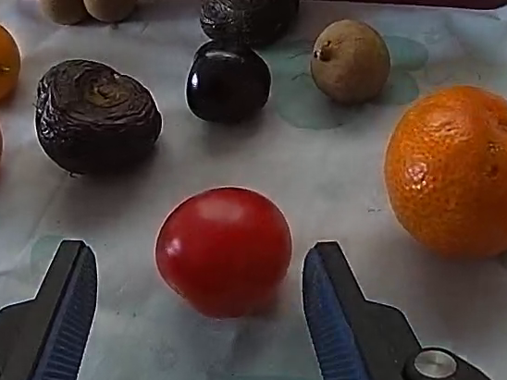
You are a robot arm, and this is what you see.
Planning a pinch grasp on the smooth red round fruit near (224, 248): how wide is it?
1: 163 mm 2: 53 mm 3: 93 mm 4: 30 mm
4
